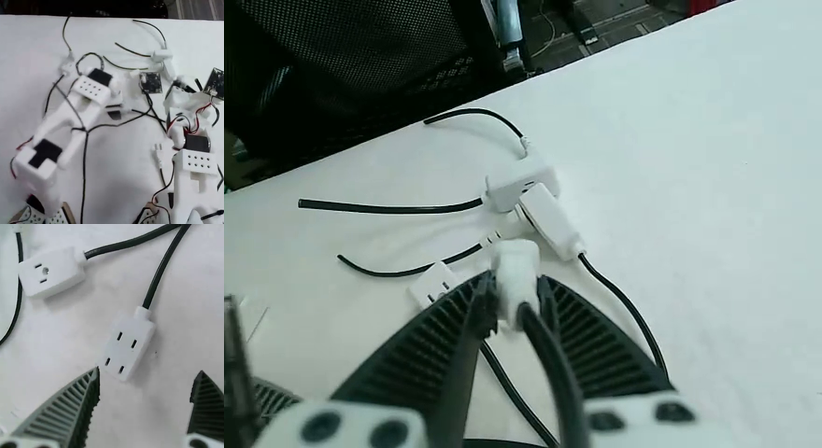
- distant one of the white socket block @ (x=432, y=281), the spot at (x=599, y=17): The spot at (x=599, y=17).
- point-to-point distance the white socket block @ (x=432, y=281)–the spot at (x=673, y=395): 21.5 centimeters.
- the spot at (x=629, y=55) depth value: 40.6 centimeters.
